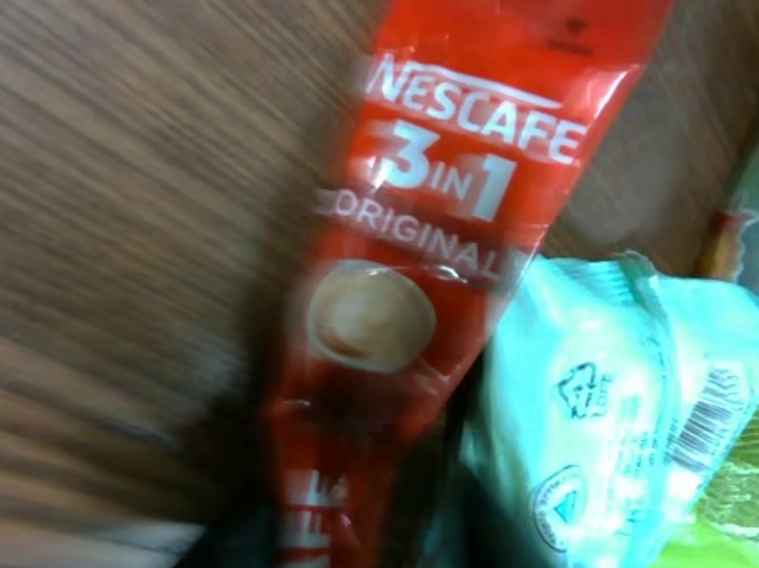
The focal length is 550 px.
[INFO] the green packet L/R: right
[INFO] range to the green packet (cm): 9.0
